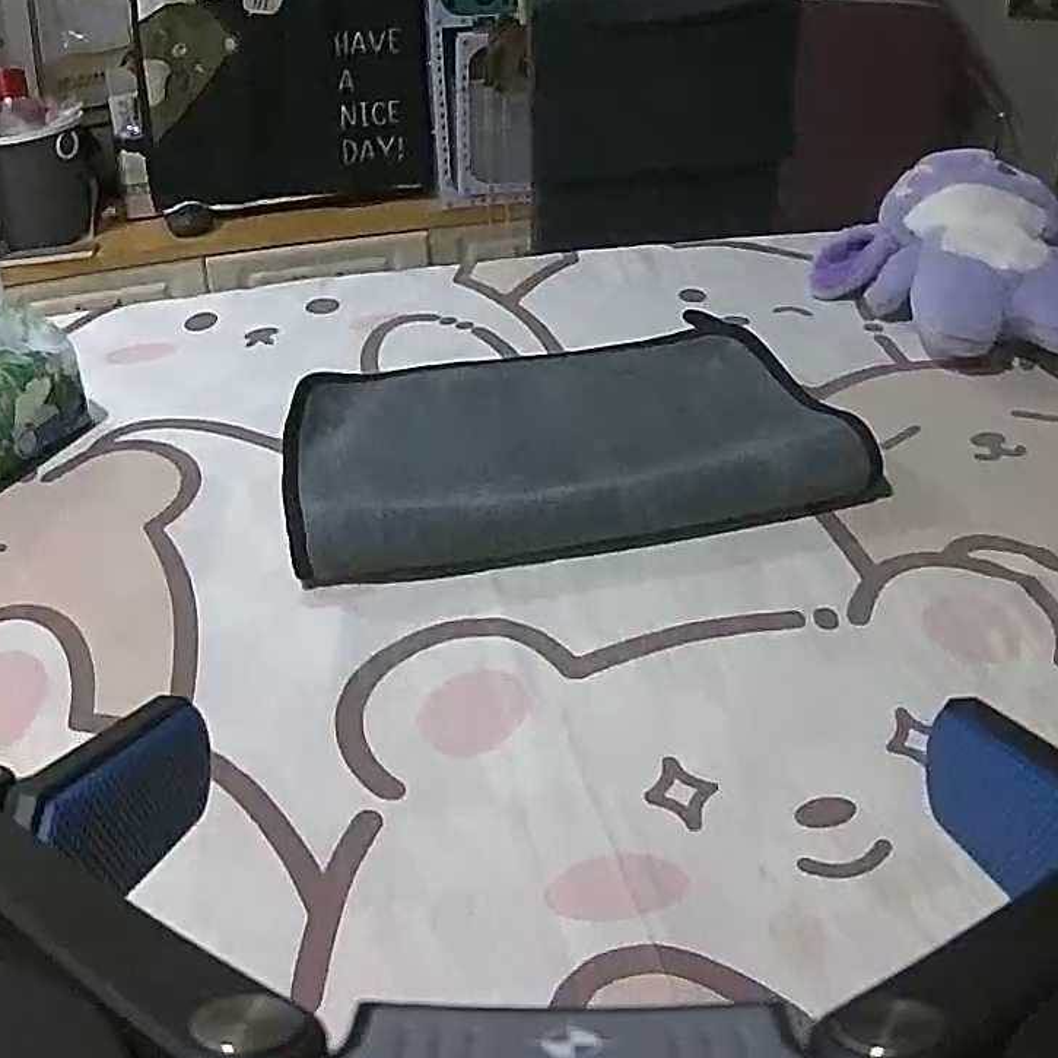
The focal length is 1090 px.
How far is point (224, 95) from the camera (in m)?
2.129
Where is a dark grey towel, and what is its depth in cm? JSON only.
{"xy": [582, 451], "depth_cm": 57.8}
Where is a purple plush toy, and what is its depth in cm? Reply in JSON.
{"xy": [988, 254], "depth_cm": 67.9}
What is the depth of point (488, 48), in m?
2.137
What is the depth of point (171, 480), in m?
0.574
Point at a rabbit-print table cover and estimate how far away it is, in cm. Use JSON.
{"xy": [639, 775], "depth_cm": 40.8}
